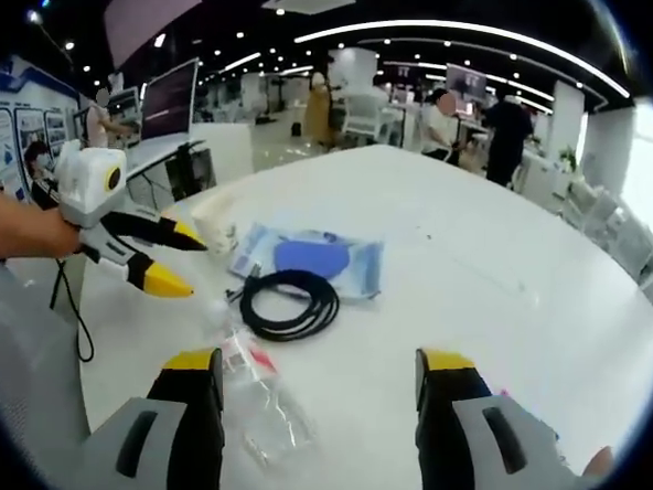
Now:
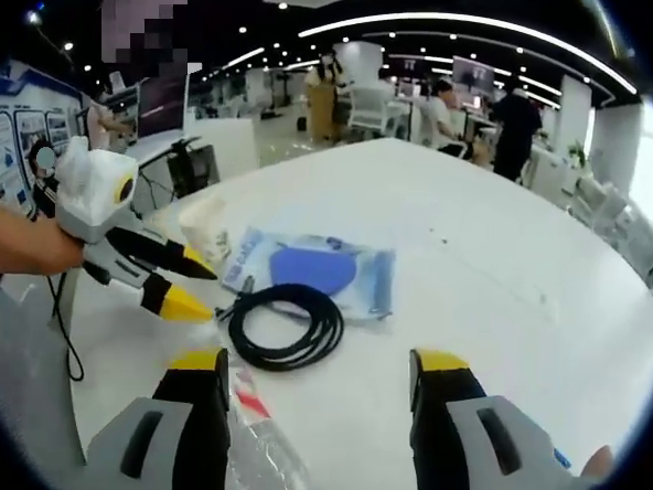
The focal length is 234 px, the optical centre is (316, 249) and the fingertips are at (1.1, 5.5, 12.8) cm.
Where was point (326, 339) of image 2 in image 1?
[324, 314]
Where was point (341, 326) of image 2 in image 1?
[337, 304]
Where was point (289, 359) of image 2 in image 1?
[292, 330]
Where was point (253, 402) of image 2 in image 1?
[262, 358]
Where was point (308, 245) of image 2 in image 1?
[307, 238]
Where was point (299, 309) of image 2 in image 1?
[300, 290]
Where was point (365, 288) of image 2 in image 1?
[358, 272]
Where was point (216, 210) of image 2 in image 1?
[225, 207]
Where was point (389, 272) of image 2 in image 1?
[379, 259]
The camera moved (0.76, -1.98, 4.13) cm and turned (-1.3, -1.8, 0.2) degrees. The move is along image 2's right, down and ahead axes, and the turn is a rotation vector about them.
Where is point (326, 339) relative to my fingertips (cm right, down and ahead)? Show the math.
Match in image 1: (324, 314)
Lens distortion: too large to triangulate
Depth by eye ≈ 20.6 cm
Right of the camera ≈ 0.9 cm
Down from the camera ≈ 8.4 cm
Offset = (right, down, depth) − fingertips = (0.9, 8.4, 20.6) − (1.1, 5.5, 12.8) = (-0.2, 2.9, 7.8) cm
Would closing now pinch that exact spot? no
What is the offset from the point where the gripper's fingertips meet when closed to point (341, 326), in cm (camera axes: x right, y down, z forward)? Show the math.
Match in image 1: (337, 304)
Lens distortion: too large to triangulate
Depth by eye ≈ 21.8 cm
Right of the camera ≈ 2.4 cm
Down from the camera ≈ 7.5 cm
Offset = (right, down, depth) − fingertips = (2.4, 7.5, 21.8) − (1.1, 5.5, 12.8) = (1.3, 2.0, 9.0) cm
Would closing now pinch that exact spot? no
